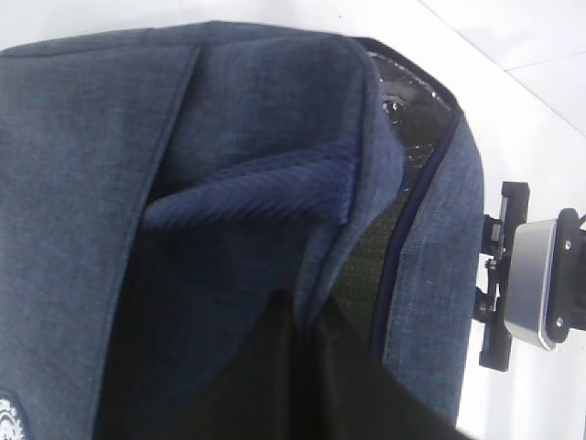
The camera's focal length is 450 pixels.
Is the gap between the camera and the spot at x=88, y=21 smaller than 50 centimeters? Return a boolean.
True
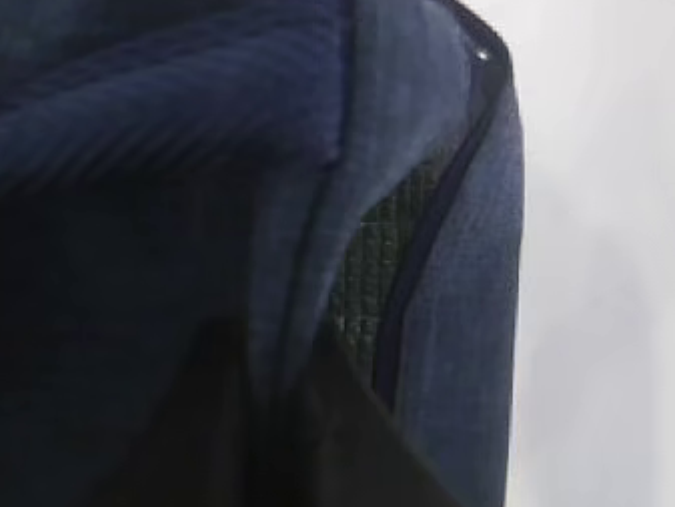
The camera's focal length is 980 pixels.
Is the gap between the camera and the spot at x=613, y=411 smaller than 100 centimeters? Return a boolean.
True
